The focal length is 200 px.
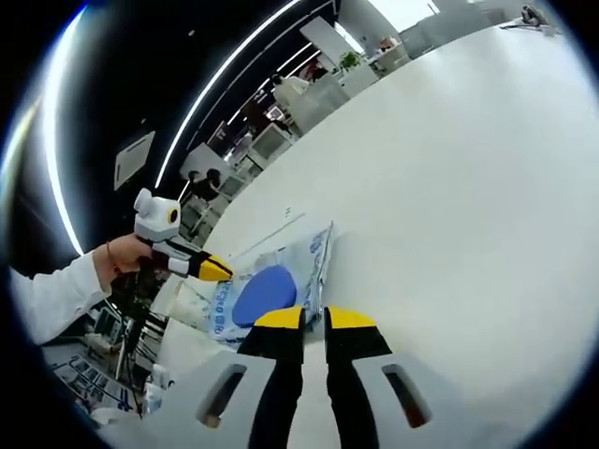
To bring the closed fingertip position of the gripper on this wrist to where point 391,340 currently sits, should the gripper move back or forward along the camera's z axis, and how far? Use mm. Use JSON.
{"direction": "back", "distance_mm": 33}

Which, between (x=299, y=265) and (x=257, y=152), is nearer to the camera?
(x=299, y=265)

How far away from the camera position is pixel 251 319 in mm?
187

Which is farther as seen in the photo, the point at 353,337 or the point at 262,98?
the point at 262,98

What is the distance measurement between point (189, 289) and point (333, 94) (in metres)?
1.374

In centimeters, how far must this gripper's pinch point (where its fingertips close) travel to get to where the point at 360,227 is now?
8.2

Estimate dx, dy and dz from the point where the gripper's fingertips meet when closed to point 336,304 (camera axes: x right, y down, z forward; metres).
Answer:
(0.009, 0.013, 0.017)

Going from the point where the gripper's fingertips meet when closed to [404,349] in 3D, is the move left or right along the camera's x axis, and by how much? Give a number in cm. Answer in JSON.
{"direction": "right", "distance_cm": 4.2}

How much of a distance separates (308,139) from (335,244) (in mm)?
555

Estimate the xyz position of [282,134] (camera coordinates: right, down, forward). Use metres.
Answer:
(-0.352, -1.040, 2.296)

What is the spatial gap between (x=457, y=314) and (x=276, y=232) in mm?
282

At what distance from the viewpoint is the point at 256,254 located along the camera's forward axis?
0.320 metres

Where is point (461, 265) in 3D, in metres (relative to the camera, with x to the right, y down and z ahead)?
(0.091, 0.029, 0.091)

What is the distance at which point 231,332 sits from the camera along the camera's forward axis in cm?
20.1

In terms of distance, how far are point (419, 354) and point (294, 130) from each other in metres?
2.984

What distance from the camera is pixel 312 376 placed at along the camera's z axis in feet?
0.359

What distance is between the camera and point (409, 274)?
0.385 ft

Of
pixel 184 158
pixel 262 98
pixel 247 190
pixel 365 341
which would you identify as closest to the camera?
pixel 365 341

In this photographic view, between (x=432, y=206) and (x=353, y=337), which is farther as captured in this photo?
(x=432, y=206)

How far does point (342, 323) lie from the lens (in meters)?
0.085

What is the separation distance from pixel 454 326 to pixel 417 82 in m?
0.475

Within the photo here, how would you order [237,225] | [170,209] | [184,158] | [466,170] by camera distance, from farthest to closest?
[184,158]
[237,225]
[170,209]
[466,170]

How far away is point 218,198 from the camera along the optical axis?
3440 millimetres

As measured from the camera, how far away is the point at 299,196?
1.153 feet

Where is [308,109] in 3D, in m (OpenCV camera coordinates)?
(-0.016, -0.786, 1.294)

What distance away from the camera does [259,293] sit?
0.208 m

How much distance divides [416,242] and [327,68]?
586.6 cm
